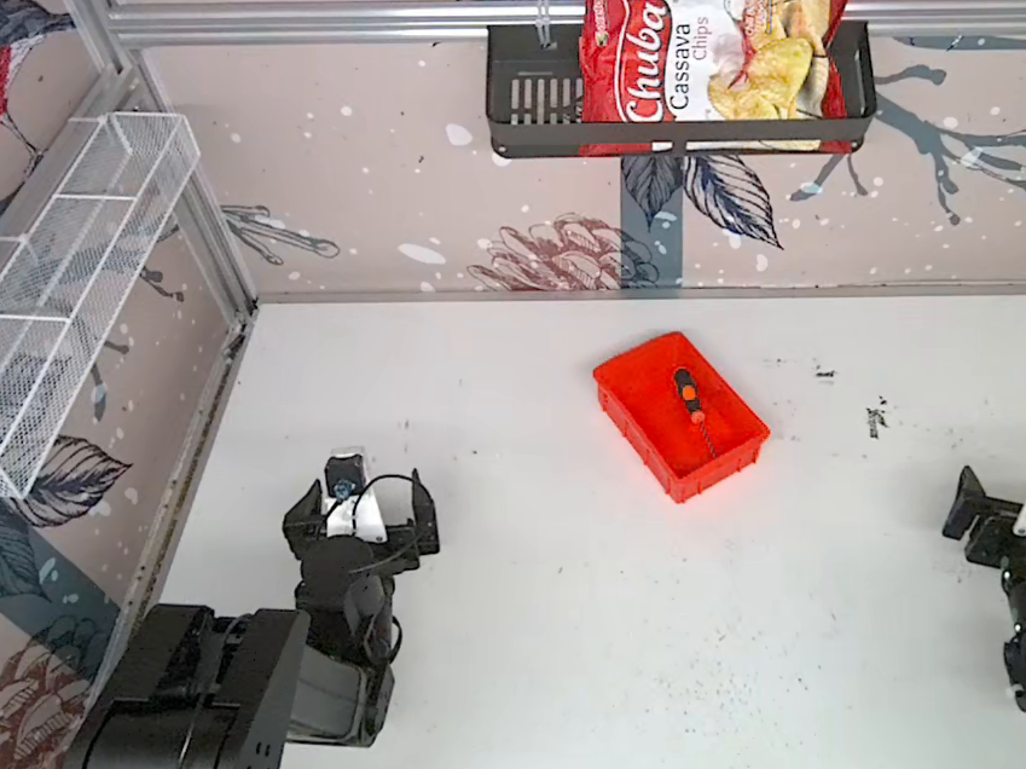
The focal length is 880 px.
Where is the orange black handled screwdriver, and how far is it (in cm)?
(687, 386), 109.8 cm
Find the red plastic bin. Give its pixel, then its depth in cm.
(639, 394), 108.8 cm
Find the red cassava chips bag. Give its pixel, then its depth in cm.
(656, 47), 89.1 cm
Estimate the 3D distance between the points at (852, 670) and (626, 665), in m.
0.233
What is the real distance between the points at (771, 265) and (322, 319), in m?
0.645
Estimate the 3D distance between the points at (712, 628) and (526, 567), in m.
0.211
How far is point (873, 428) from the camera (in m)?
1.091
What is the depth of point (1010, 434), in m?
1.082
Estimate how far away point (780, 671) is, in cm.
89.3
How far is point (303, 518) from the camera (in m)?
0.830
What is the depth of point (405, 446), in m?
1.081
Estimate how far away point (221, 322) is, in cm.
126.0
